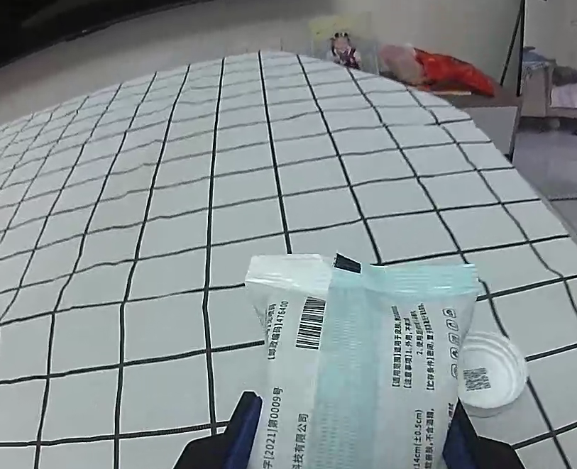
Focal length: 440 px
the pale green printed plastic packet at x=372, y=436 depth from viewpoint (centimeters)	9.0
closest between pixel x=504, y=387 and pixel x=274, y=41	pixel x=504, y=387
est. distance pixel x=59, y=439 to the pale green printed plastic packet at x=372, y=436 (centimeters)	16.0
